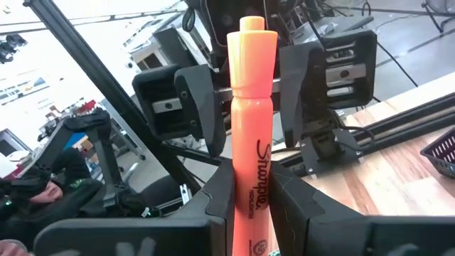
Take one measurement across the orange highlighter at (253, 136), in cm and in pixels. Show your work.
Real size ~ 1.5 cm
Edge pixels: (231, 136), (271, 136)
Size in pixels = 271 - 231 = 40 px
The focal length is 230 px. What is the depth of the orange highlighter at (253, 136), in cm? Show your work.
Distance from the camera = focal length * real size / size in pixels = 230 * 1.5 / 40 = 8.6 cm
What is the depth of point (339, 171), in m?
0.502
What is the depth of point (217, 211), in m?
0.061
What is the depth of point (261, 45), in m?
0.077
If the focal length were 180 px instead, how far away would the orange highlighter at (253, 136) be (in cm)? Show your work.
Distance from the camera = focal length * real size / size in pixels = 180 * 1.5 / 40 = 6.8 cm
